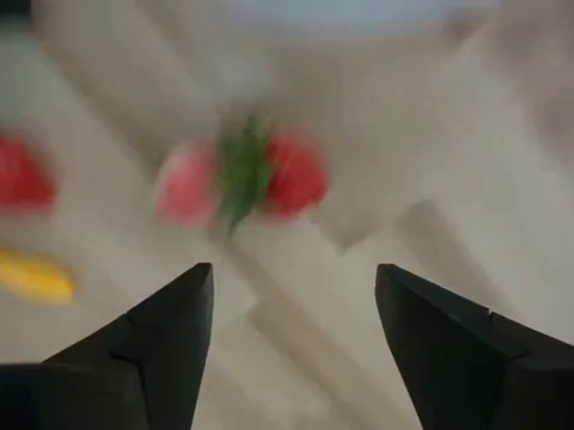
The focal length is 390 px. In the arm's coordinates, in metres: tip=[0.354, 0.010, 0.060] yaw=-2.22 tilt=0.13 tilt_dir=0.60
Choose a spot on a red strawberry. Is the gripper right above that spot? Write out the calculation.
Red strawberry: at (278, 178)
Spot straight below the gripper: (310, 210)
Offset right in the image ≈ -0.013 m
Offset up in the image ≈ 0.019 m
Image right, in the arm's axes = (cos(yaw), sin(yaw)) = (cos(-2.22), sin(-2.22)) = (-0.605, -0.797)
Image up, in the arm's axes = (-sin(yaw), cos(yaw)) = (0.797, -0.605)
Move = offset right × image right + offset up × image up = -0.013 × (-0.605, -0.797) + 0.019 × (0.797, -0.605) = (0.023, -0.001) m
New position = tip + move = (0.354, 0.010) + (0.023, -0.001) = (0.377, 0.009) m
Distance to move = √(0.023² + (-0.001)²) = 0.023 m
Lined up (within 0.02 m)? 0.023 ≥ 0.02, so no
